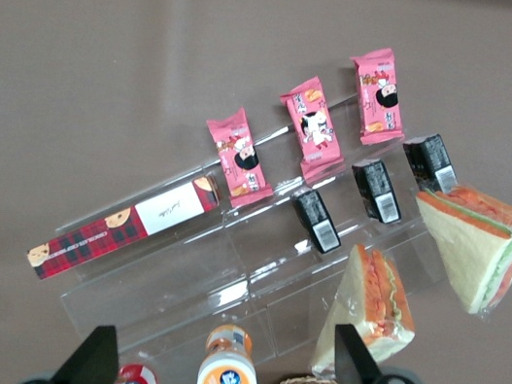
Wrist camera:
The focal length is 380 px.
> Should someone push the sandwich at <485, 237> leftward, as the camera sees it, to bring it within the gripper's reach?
yes
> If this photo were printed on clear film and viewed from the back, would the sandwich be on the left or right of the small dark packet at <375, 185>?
left
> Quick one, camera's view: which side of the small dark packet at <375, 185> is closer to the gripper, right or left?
left
